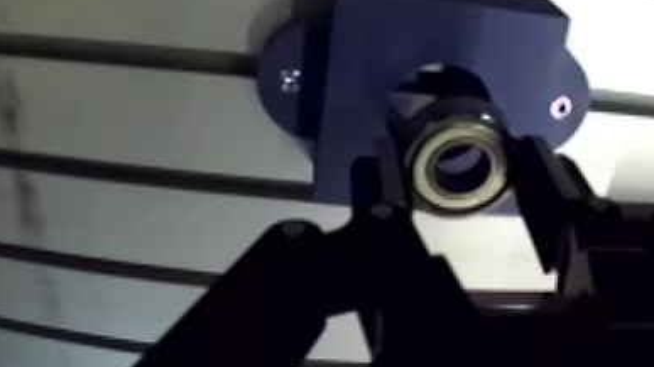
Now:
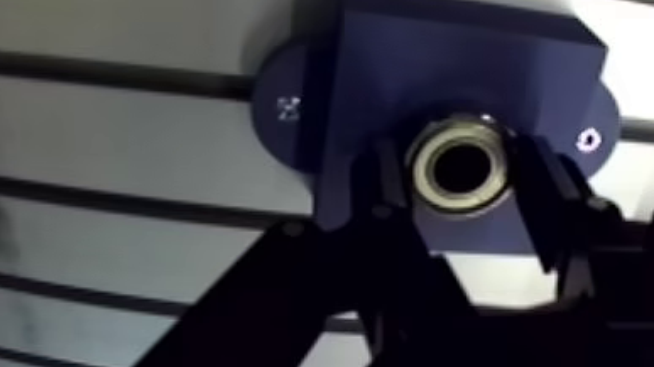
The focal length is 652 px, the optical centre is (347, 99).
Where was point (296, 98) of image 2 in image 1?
[297, 71]
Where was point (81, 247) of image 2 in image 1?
[103, 218]
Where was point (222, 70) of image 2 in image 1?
[231, 49]
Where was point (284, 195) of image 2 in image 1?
[288, 163]
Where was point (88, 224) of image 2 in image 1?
[109, 195]
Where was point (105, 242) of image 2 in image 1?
[125, 213]
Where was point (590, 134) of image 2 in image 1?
[562, 103]
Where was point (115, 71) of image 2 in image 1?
[136, 53]
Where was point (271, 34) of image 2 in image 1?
[274, 16]
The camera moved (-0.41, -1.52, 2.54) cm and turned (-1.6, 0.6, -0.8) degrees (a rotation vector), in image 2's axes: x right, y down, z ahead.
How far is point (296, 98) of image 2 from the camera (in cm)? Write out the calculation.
Same point in image 1: (297, 71)
Lens distortion: small
With the camera's turn undone = (297, 71) rotated by (1.6, -0.6, 0.8) degrees = (291, 52)
Disparity in y = 52 - 98 = -46 px
Pixels from centre = 52 - 99 = -47 px
Depth = (focal length * move down - pixels from centre * move ahead) / disparity = (652 * (-1.52) - (-47) * 2.54) / (-46) = (-991.04 - (-119.38)) / (-46) = -871.66 / (-46) = 18.9 cm
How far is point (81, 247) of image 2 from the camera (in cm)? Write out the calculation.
Same point in image 1: (103, 218)
Lens distortion: too large to triangulate
Estimated depth ≈ 22.6 cm
